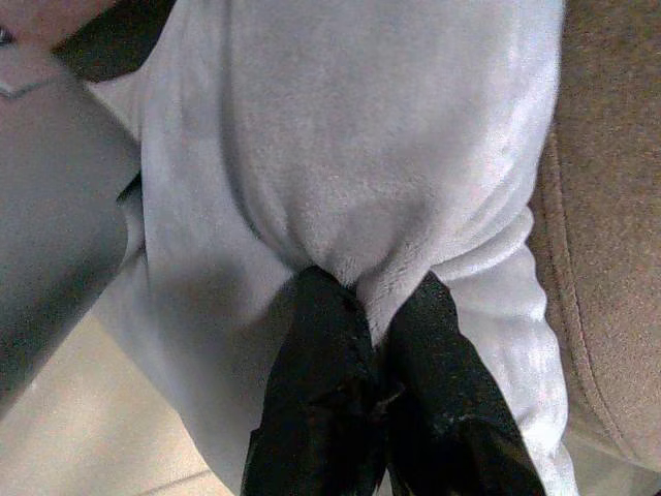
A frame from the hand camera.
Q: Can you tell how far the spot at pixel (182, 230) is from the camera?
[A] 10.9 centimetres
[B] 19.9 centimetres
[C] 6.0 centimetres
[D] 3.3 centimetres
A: [A]
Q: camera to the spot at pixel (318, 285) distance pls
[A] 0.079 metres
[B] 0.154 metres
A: [A]
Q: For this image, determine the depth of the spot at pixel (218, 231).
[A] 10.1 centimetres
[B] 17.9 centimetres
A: [A]
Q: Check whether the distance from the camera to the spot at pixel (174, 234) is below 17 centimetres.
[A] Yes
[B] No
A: [A]
